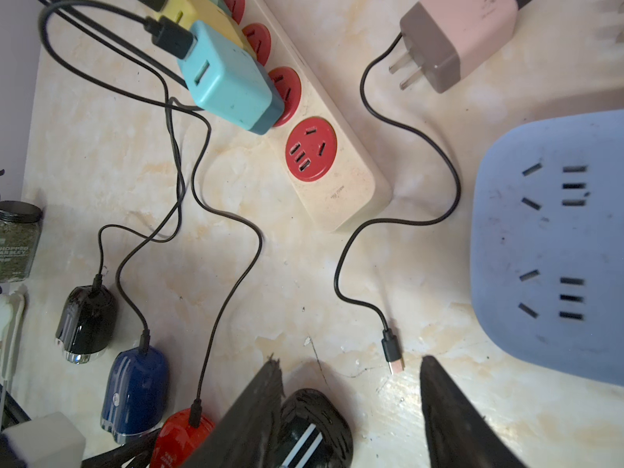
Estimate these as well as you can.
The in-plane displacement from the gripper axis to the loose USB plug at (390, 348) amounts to 2.3 centimeters right and 4.3 centimeters down.
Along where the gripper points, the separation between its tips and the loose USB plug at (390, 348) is 4.7 centimeters.
